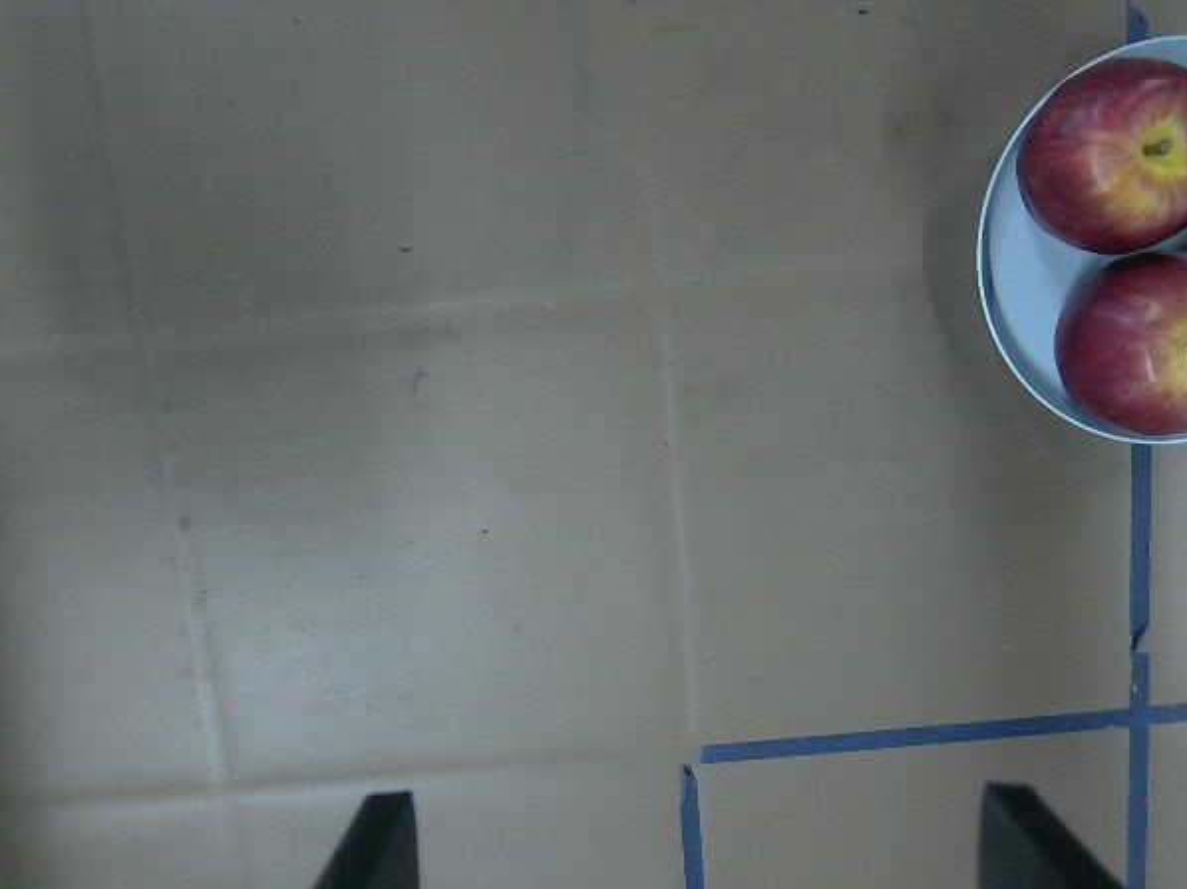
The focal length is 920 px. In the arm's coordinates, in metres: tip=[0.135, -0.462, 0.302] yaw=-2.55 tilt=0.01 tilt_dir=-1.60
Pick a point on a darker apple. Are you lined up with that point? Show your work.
Darker apple: at (1126, 148)
Spot straight below the gripper: (649, 540)
Gap right in the image ≈ 0.189 m
Gap up in the image ≈ 0.165 m
Image right, in the arm's axes = (cos(yaw), sin(yaw)) = (cos(-2.55), sin(-2.55)) = (-0.830, -0.558)
Image up, in the arm's axes = (-sin(yaw), cos(yaw)) = (0.558, -0.830)
Move = gap right · image right + gap up · image up = 0.189 · (-0.830, -0.558) + 0.165 · (0.558, -0.830) = (-0.065, -0.242) m
Target = tip + move = (0.135, -0.462) + (-0.065, -0.242) = (0.070, -0.704) m
Distance to move = √((-0.065)² + (-0.242)²) = 0.251 m
Lined up (within 0.02 m)? 0.251 ≥ 0.02, so no
